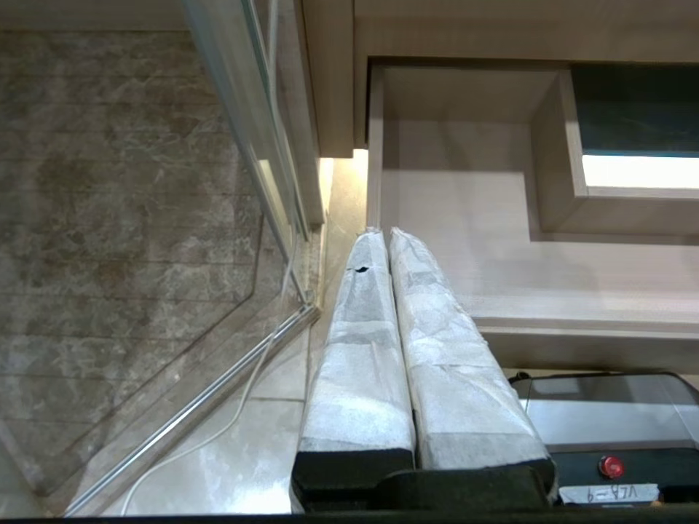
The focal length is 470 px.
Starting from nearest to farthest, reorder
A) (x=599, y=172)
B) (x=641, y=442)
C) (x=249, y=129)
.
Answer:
(x=249, y=129)
(x=641, y=442)
(x=599, y=172)

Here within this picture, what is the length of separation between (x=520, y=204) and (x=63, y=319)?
0.798 metres

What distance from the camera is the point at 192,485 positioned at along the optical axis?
761 millimetres

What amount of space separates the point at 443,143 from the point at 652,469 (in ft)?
1.680

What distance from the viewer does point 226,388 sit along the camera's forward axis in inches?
31.40

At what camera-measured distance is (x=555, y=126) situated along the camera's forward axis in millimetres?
623

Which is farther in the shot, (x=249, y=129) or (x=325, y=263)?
(x=325, y=263)

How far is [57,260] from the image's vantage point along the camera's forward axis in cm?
88.2

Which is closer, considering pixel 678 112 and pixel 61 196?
pixel 678 112

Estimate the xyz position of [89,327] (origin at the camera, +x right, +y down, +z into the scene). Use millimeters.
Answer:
(-466, 118, 835)

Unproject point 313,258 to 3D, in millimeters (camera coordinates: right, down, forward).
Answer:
(-70, -7, 883)

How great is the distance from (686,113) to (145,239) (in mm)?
962

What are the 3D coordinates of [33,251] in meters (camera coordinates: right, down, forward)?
(-0.603, -0.020, 0.888)

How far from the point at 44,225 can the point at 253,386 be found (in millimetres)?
524

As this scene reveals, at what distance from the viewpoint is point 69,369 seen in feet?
2.655

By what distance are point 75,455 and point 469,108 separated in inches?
32.76

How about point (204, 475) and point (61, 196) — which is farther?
point (61, 196)

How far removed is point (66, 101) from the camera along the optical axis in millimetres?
1022

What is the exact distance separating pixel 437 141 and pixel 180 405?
0.599 meters

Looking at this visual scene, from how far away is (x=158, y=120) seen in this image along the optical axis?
1.007 meters

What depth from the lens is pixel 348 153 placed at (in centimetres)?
75.3

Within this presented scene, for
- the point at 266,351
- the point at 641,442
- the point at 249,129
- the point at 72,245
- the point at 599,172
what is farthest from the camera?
the point at 72,245

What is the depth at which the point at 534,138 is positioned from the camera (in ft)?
2.288
